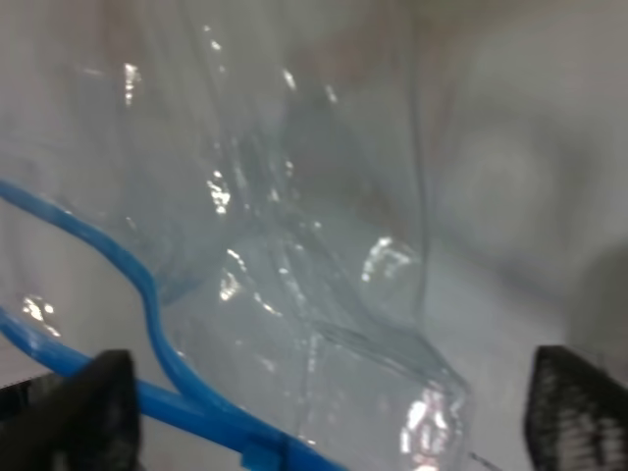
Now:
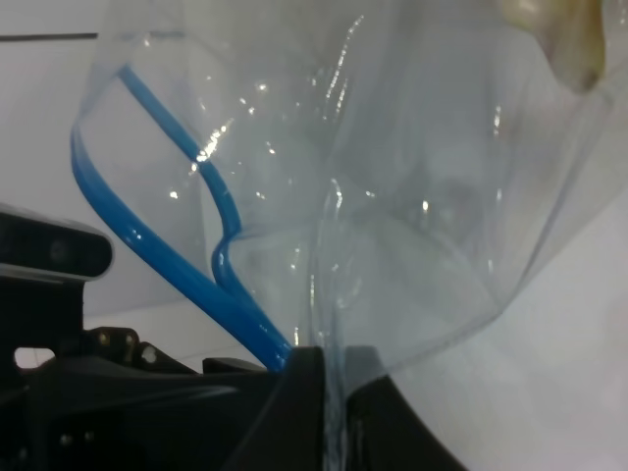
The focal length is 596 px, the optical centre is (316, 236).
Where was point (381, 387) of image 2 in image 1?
on the gripper
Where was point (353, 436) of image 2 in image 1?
on the gripper
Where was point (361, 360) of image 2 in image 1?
on the gripper
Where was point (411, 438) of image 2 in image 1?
on the gripper
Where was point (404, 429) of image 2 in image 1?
on the gripper
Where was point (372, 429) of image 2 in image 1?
on the gripper
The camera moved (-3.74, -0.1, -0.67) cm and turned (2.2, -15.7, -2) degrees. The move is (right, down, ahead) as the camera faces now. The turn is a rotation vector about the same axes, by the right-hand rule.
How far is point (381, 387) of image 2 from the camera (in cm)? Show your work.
In image 1: it moves with the camera, so can't triangulate
Depth ≈ 9.9 cm
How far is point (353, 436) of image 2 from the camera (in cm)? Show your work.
In image 1: it moves with the camera, so can't triangulate
Depth ≈ 9.5 cm
